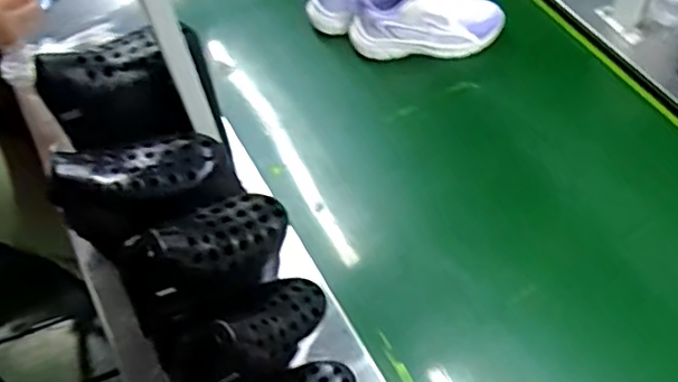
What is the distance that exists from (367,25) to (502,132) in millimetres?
273

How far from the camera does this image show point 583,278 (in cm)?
73.9

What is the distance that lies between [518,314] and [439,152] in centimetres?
25.7

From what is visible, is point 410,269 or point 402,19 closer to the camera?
point 410,269

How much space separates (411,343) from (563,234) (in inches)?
9.13

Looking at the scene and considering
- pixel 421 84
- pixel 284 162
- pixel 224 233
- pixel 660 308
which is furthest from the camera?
pixel 421 84

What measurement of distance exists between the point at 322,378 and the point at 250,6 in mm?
737

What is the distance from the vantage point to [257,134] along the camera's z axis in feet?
2.902

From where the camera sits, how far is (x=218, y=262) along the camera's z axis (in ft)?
1.791

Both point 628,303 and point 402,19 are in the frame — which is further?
point 402,19

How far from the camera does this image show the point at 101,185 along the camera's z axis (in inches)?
22.96

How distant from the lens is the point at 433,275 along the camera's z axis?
0.783m

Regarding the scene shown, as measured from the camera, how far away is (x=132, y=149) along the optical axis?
613 millimetres

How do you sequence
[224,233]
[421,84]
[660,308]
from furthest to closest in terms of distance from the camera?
[421,84]
[660,308]
[224,233]

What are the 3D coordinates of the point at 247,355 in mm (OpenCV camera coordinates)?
(-72, 133, 521)

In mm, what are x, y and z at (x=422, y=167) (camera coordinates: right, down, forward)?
(117, -33, 868)

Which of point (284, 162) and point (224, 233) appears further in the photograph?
point (284, 162)

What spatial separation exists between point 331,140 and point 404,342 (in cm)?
31.6

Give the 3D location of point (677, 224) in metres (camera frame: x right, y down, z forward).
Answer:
(0.429, 0.043, 0.750)

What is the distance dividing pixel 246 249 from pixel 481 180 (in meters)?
0.387

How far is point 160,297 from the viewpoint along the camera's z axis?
1.769 feet

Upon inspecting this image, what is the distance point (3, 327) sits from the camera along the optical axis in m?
1.610

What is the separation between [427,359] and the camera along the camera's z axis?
0.735 m
